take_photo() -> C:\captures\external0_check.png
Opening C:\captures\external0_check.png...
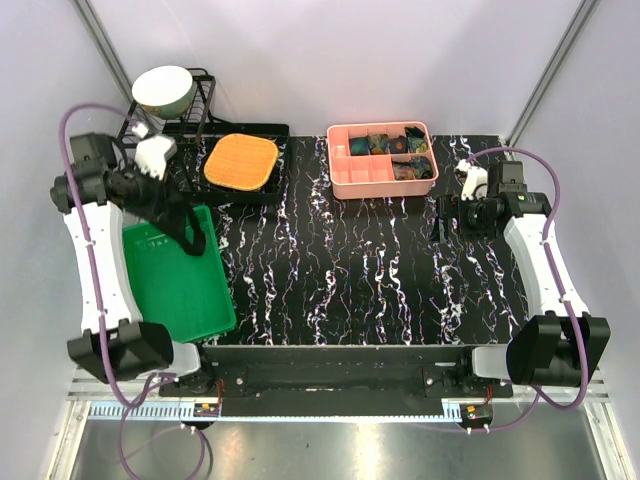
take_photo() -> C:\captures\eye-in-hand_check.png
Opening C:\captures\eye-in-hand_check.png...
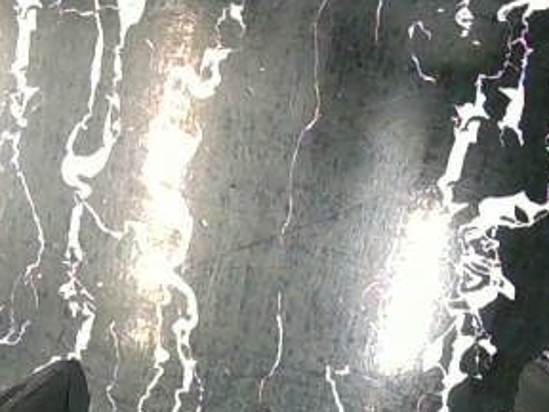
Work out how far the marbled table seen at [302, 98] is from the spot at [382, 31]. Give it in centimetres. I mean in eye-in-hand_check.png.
4.0

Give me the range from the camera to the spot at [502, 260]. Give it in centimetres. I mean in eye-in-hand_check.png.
29.2

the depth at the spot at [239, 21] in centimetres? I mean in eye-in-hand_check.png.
30.3

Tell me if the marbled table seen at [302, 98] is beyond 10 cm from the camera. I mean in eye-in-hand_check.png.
yes

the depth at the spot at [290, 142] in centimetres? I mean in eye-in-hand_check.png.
30.7

